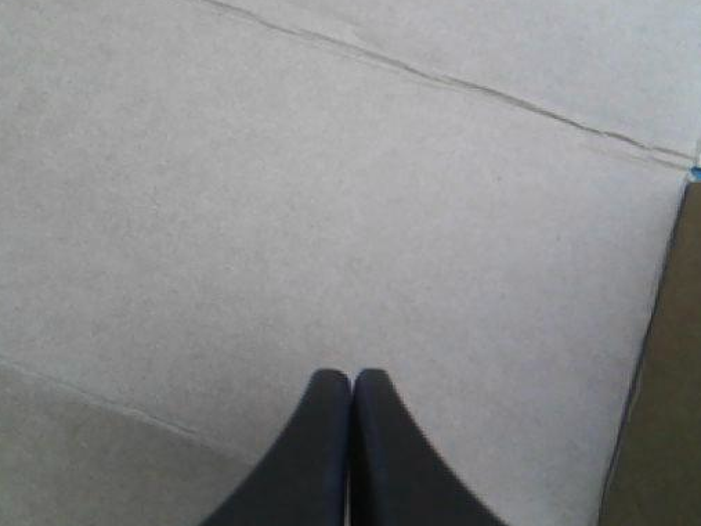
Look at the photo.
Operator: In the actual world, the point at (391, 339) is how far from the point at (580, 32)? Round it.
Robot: 9 cm
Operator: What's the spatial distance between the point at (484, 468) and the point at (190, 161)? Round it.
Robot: 11 cm
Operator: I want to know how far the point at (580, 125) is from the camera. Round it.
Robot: 17 cm
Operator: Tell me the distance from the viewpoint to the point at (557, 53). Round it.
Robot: 17 cm
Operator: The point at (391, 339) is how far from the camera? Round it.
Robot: 17 cm
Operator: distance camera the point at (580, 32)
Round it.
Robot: 17 cm
